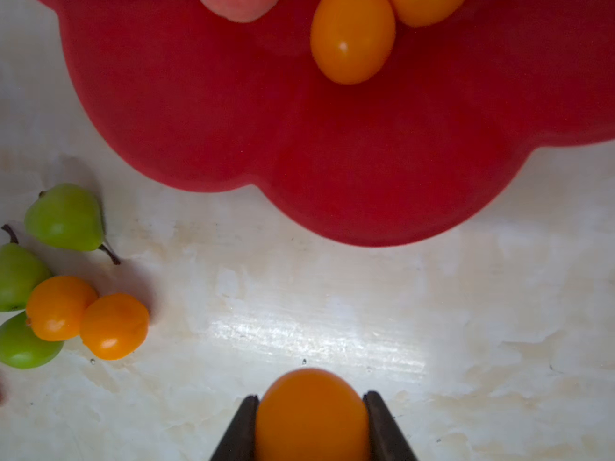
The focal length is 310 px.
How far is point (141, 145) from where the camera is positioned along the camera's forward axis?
0.12 meters

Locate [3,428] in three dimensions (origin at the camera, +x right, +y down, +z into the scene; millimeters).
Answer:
(-221, 135, 233)

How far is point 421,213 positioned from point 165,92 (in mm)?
106

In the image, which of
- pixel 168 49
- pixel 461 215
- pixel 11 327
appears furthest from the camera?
pixel 11 327

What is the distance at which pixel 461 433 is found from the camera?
16.8 centimetres

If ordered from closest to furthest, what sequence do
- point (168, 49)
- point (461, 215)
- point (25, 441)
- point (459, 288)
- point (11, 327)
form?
1. point (461, 215)
2. point (168, 49)
3. point (459, 288)
4. point (11, 327)
5. point (25, 441)

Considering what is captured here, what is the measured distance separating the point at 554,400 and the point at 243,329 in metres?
0.17

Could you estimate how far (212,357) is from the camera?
187 millimetres

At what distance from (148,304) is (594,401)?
0.24 m

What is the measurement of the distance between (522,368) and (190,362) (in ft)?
0.60

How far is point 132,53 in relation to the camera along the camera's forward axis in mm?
122

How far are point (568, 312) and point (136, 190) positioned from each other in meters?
0.23

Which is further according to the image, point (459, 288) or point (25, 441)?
point (25, 441)

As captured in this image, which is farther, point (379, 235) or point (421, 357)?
point (421, 357)

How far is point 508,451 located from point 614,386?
60 millimetres

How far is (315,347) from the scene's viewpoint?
0.570ft

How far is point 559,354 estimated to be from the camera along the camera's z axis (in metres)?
0.15

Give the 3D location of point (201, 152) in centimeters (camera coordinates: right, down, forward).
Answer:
(-4.0, -2.8, 12.0)

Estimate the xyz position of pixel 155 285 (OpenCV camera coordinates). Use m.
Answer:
(-0.088, 0.030, 0.185)

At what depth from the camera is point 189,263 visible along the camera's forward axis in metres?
0.18

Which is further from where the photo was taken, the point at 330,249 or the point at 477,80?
the point at 330,249

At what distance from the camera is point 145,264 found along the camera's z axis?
0.18 meters

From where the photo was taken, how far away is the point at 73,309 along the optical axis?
0.560 feet
